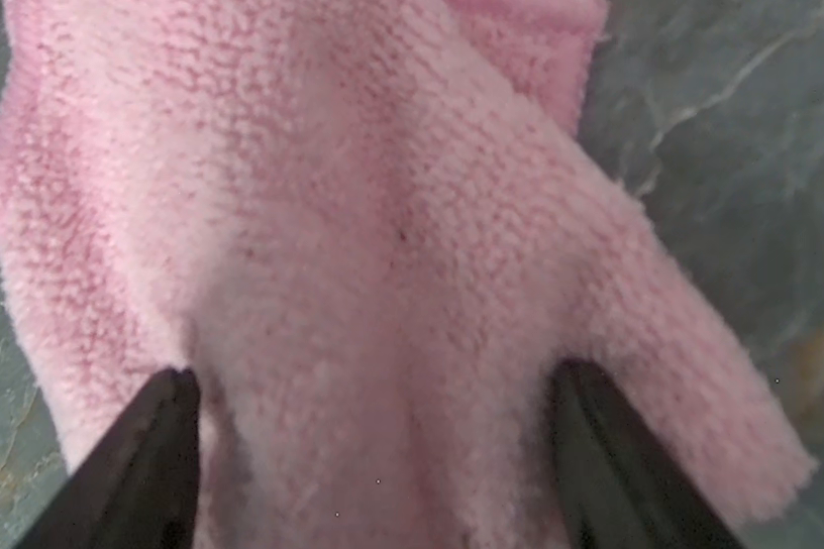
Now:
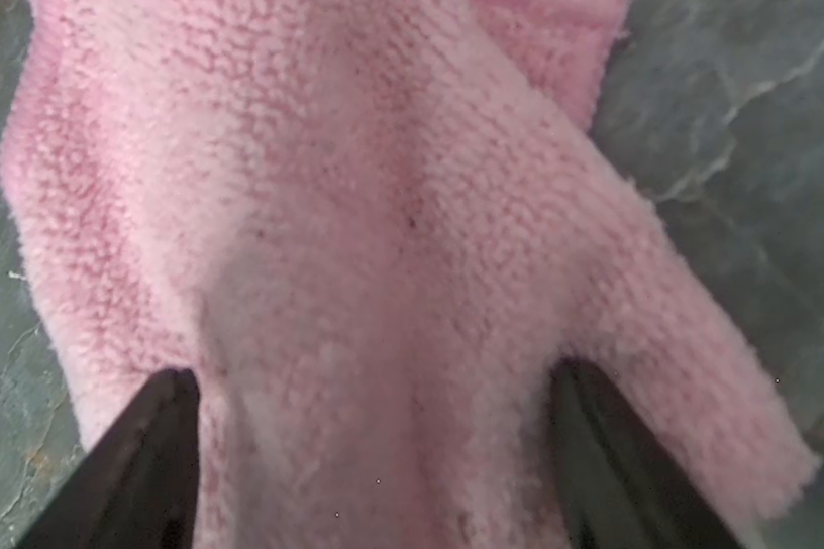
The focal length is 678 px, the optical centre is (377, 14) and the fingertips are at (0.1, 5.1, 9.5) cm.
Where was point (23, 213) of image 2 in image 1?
[4, 246]
